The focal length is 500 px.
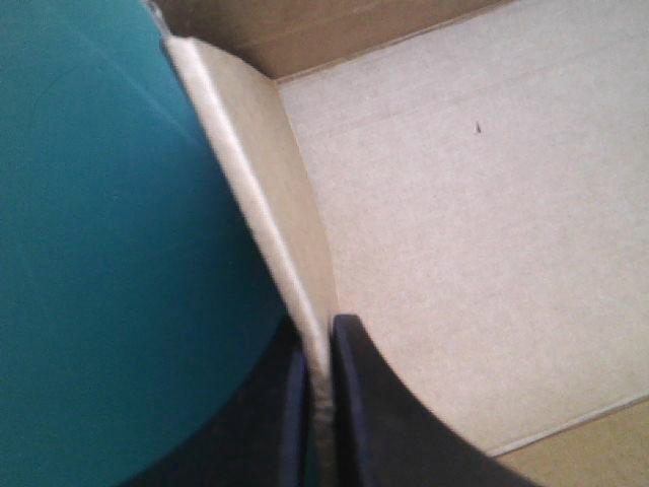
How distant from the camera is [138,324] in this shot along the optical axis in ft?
0.631

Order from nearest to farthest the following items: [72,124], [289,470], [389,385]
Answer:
1. [289,470]
2. [389,385]
3. [72,124]

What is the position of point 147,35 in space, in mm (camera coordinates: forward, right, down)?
(178, -61, -65)

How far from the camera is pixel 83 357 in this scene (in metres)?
0.192

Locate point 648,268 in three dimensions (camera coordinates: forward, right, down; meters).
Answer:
(0.198, 0.128, 0.019)

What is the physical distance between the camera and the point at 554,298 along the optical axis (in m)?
0.196

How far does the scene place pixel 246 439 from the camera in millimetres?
68

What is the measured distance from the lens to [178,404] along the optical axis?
0.649 ft

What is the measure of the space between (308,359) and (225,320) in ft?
0.344

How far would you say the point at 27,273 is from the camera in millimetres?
187

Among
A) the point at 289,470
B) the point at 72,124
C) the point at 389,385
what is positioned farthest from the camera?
the point at 72,124

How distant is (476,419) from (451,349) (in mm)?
30

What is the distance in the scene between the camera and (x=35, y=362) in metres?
0.192

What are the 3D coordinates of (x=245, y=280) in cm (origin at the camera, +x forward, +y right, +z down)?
(19.3, -2.9, 2.4)

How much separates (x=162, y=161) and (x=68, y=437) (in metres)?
0.114

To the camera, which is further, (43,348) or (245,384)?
(43,348)

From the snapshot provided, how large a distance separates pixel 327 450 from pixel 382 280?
0.092 m

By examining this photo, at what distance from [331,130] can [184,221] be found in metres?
0.065

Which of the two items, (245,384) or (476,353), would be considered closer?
(245,384)

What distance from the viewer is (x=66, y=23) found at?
176 mm

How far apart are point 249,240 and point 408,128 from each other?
0.238ft

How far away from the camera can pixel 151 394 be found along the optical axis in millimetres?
197
